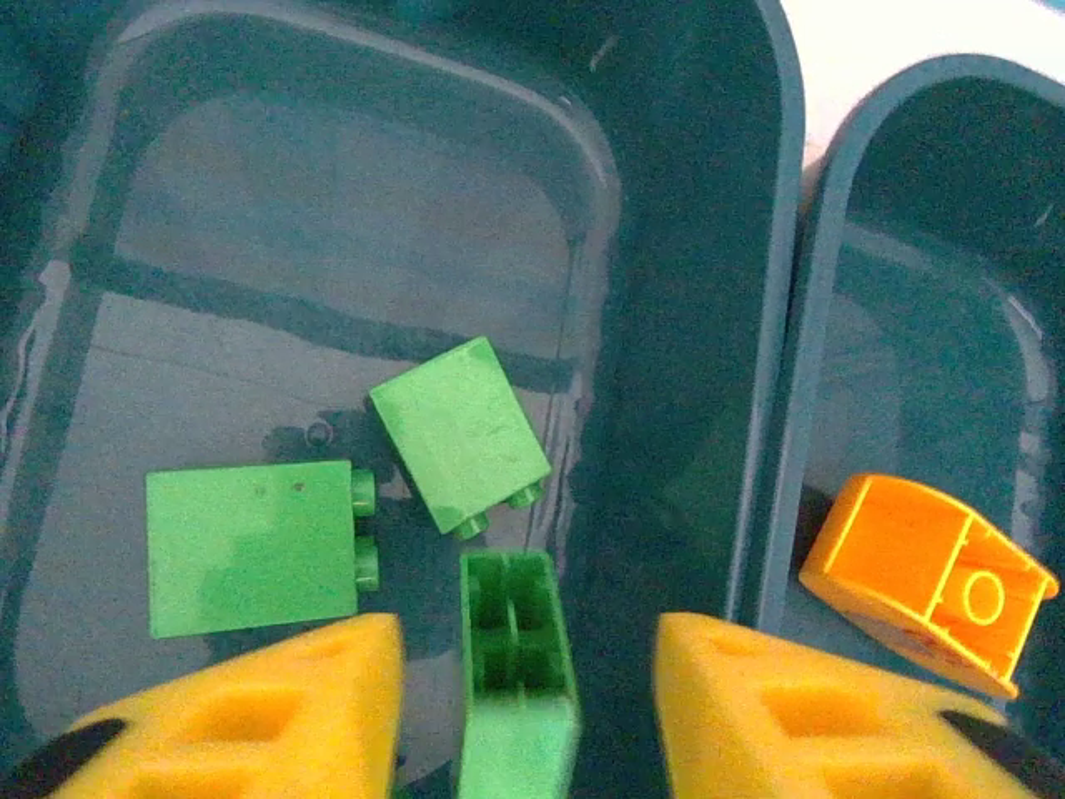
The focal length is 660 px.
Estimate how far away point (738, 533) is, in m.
0.12
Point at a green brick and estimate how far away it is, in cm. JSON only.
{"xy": [453, 416], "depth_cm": 15.3}
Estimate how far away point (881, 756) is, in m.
0.06
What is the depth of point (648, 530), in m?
0.15
